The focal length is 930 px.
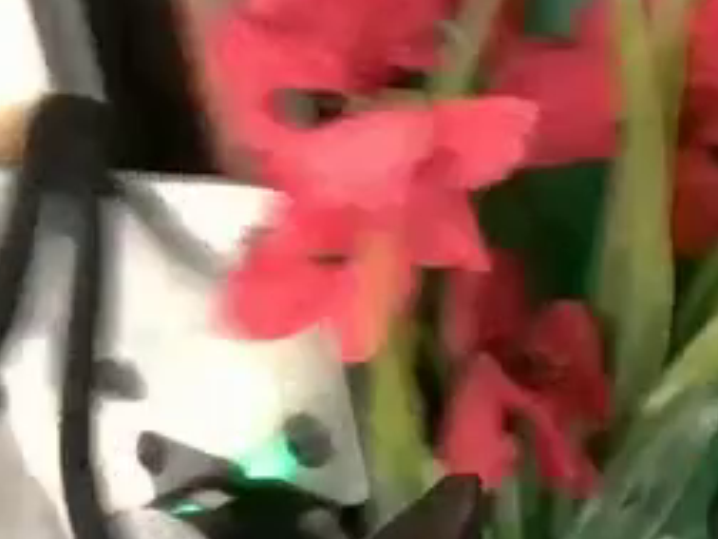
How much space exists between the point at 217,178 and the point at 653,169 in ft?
0.32

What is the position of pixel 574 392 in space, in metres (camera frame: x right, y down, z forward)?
(0.028, 0.016, 0.115)

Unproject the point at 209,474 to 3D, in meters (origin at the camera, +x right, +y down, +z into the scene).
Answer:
(-0.030, 0.042, 0.191)

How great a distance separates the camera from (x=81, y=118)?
196 mm

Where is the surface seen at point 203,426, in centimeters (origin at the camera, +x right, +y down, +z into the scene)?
(-3.0, 3.2, 18.9)

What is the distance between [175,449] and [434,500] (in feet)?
0.38

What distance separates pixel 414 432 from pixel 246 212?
0.06m

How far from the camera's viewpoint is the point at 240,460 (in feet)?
0.59

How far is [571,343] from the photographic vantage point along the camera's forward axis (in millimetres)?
117

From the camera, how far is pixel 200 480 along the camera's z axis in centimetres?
19.4

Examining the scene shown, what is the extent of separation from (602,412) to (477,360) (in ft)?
0.06

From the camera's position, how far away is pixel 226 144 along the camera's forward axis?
18.3 cm

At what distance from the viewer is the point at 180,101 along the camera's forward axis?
0.631 feet

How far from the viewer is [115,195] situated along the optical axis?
195 millimetres

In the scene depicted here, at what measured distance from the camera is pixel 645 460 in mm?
109

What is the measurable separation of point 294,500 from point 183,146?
0.246 feet

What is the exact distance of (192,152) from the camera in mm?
193
